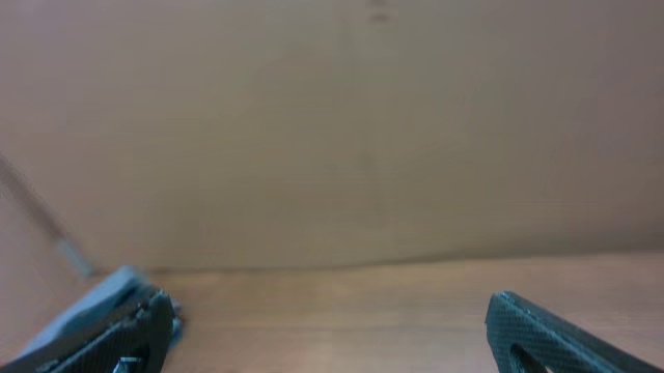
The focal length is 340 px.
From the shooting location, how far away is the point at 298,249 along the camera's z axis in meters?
0.754

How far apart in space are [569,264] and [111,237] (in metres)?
1.029

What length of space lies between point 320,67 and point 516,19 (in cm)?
27.3

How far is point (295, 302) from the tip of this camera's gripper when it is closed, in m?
0.645

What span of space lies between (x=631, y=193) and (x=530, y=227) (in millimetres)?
162

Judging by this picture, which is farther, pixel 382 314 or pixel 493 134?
pixel 382 314

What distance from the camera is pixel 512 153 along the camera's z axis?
0.553 m

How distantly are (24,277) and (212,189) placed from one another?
0.626 m

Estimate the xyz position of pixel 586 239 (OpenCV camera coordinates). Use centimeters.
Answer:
(48.8, 10.4, 63.1)

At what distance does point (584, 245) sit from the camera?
63.5 centimetres

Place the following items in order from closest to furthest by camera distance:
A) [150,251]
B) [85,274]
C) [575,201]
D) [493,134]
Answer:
1. [493,134]
2. [575,201]
3. [150,251]
4. [85,274]

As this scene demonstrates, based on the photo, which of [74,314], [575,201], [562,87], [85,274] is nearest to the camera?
[562,87]

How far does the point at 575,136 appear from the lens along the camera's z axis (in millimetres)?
520

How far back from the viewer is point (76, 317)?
67.9cm

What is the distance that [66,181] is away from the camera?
30.15 inches

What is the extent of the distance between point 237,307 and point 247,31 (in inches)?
21.80

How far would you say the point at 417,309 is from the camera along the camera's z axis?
0.609 metres

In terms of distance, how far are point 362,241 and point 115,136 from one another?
541mm

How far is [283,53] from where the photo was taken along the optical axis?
1.676 ft

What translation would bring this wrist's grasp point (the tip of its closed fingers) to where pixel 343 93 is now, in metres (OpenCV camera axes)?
(0.024, -0.180, 0.438)

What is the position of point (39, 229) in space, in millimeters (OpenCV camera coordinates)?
(-795, 122, 916)

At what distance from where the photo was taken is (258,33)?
19.67 inches

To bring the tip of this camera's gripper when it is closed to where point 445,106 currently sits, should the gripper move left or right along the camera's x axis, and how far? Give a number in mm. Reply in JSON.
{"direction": "right", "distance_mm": 181}

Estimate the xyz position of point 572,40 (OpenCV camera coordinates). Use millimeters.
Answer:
(324, -192, 443)

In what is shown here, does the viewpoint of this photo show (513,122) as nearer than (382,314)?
Yes

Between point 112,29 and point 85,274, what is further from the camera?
point 85,274

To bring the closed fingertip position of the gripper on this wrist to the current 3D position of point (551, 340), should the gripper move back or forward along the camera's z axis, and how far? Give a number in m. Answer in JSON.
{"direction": "back", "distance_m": 0.026}
